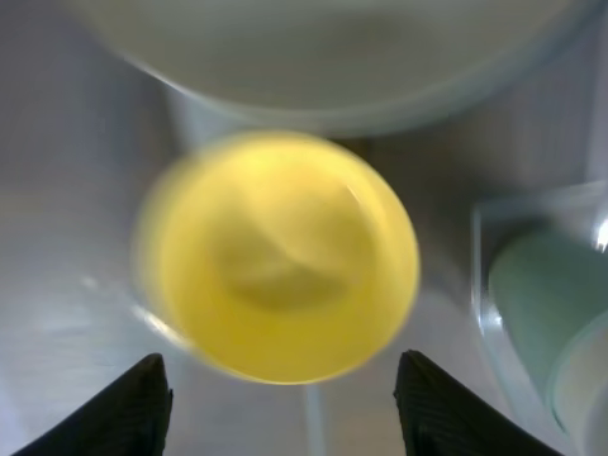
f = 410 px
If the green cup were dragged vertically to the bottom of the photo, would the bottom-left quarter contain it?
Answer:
no
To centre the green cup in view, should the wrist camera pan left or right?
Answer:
right
